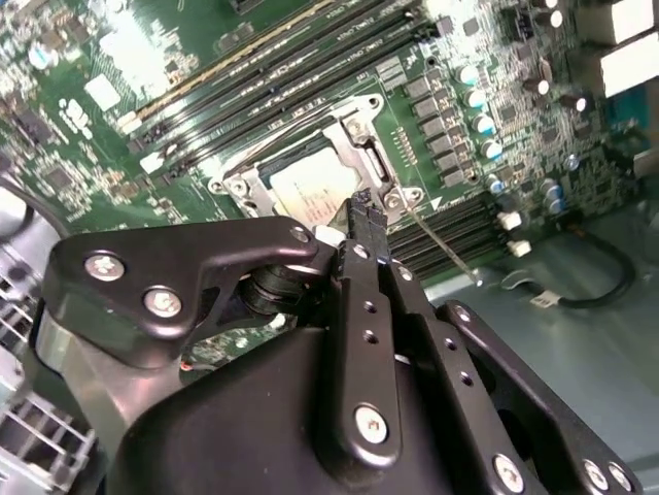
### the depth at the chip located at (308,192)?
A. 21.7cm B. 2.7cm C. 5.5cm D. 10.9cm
A.

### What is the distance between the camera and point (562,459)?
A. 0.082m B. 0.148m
A.

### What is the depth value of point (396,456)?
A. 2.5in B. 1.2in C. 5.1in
A.

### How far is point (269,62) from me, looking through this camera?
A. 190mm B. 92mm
A.

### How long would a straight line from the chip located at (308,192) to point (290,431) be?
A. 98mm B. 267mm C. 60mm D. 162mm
D.

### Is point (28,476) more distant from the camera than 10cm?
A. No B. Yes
B.

